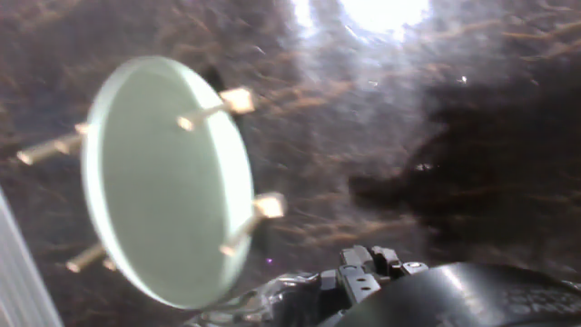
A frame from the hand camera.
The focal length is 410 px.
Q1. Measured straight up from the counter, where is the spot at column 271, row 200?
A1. 1.9 cm.

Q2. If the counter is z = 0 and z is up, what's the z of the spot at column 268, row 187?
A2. 0.0 cm.

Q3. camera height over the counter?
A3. 39.9 cm.

